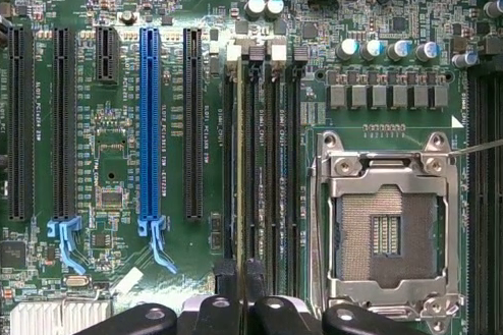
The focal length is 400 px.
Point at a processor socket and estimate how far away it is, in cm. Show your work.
Position in the image: (383, 243)
Opposite edges: (311, 232), (458, 233)
Size in pixels = √((458 − 311)² + (233 − 232)²) = 147 px
Actual size ≈ 7.6 cm
Distance from the camera = focal length × actual size / size in pixels = 400 × 7.6 / 147 = 20.7 cm
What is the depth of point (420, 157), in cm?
19.8
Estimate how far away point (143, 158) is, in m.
0.19
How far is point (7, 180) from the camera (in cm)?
18.8
